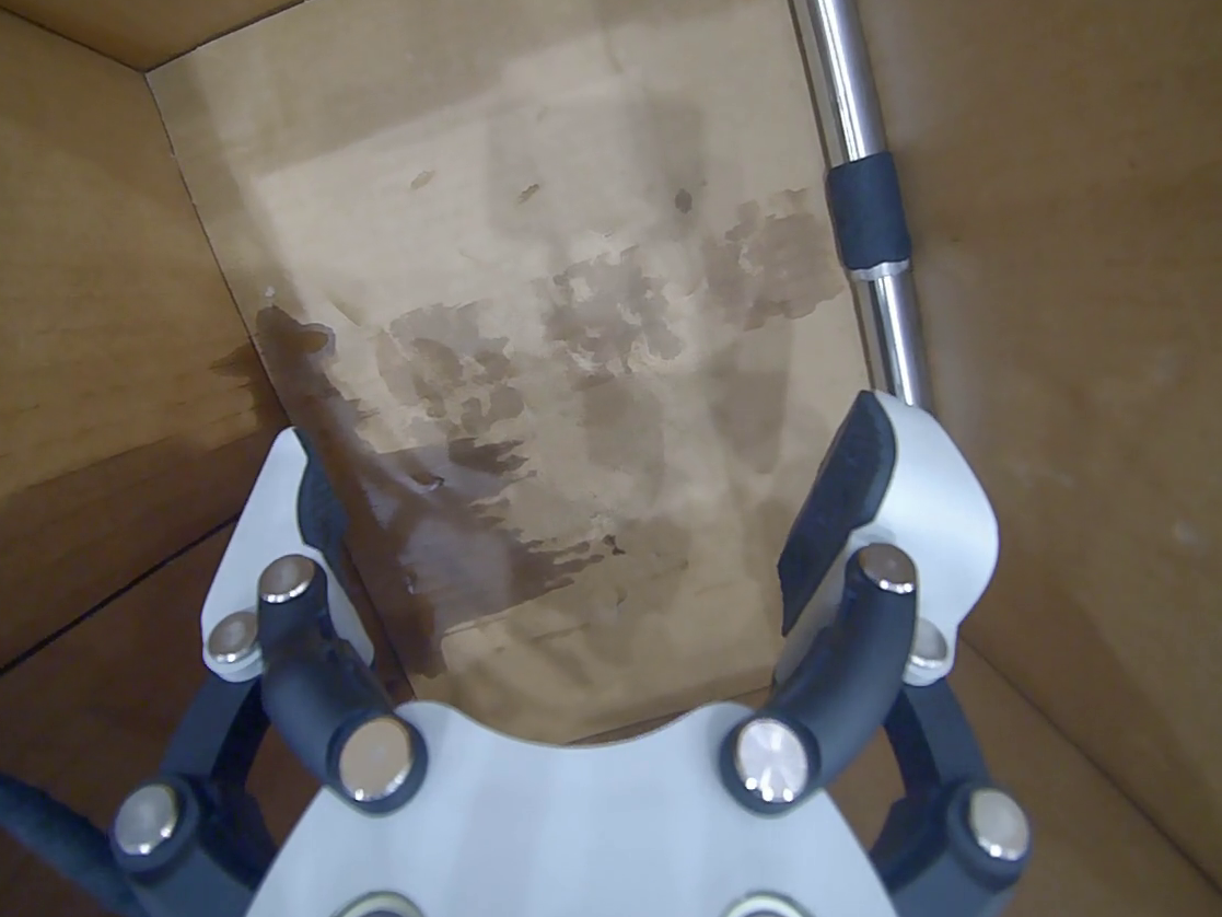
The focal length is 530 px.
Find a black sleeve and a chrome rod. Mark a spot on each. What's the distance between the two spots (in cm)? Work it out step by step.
Black sleeve: pixel (872, 215), depth ≈ 16.2 cm
Chrome rod: pixel (829, 50), depth ≈ 15.5 cm
Gap in the image plane ≈ 5.2 cm
Depth gap = 16.2 - 15.5 = 0.7 cm
Straight-line distance = √(gap in the image plane² + depth gap²) = √(5.2² + 0.7²) = 5.2 cm
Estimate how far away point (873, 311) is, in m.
0.174
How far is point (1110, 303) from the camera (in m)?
0.105
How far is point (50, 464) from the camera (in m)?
0.110
